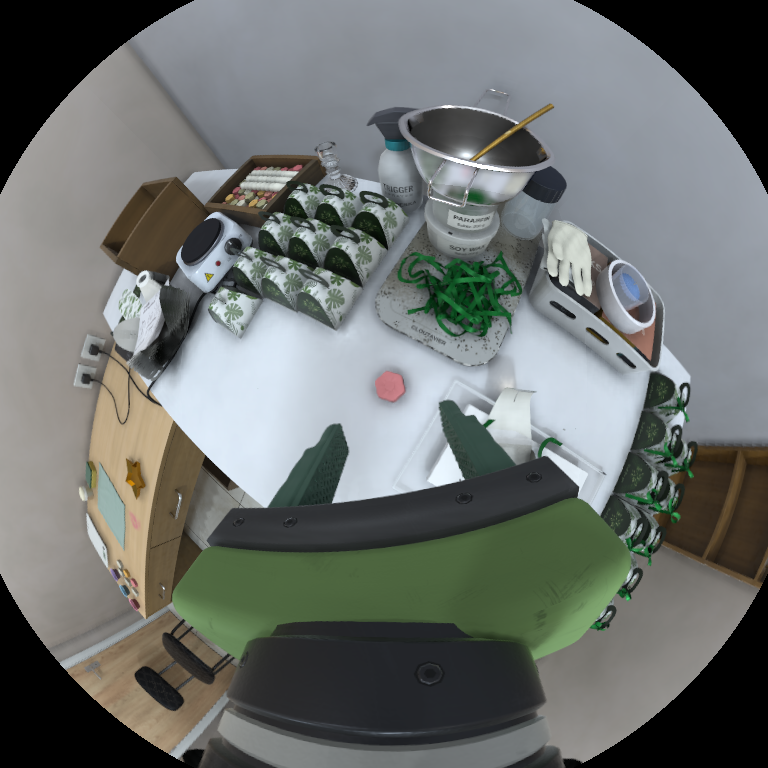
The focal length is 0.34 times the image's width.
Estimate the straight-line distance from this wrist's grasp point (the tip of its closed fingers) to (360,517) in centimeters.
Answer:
12.0

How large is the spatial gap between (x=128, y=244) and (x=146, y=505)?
657mm

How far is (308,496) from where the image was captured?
10.3cm

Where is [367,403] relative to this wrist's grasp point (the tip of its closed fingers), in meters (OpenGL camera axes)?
(-0.026, 0.008, -0.131)

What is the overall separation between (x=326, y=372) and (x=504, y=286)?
26.2cm

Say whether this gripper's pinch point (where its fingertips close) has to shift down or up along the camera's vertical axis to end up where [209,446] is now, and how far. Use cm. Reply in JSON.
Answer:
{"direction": "down", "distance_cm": 6.6}

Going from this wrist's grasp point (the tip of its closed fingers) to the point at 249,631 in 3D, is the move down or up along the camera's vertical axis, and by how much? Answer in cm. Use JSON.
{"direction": "down", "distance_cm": 1.9}

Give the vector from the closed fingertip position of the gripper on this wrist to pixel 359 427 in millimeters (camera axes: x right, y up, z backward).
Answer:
(-36, -21, -128)

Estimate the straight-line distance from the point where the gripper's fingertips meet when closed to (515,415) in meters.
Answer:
0.162

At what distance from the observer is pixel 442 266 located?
0.316m

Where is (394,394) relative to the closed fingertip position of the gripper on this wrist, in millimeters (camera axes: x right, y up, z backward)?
(6, 20, -112)

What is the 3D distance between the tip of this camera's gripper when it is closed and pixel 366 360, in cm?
15.3

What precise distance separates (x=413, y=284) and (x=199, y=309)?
37.5 cm

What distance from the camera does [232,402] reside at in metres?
0.336

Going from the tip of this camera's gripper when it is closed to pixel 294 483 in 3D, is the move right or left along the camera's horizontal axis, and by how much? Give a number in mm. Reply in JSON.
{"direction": "left", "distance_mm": 47}

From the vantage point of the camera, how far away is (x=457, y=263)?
0.317 metres

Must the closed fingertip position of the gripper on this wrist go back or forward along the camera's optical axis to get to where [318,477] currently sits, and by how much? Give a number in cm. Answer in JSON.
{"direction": "back", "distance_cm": 6.4}

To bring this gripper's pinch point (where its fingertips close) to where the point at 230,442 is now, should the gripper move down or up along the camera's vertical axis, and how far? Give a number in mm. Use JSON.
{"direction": "down", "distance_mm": 55}

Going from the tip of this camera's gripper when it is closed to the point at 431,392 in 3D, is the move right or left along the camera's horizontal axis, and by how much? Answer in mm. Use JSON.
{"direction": "right", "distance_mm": 51}

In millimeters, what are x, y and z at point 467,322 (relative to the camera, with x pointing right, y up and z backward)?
(104, 77, -305)
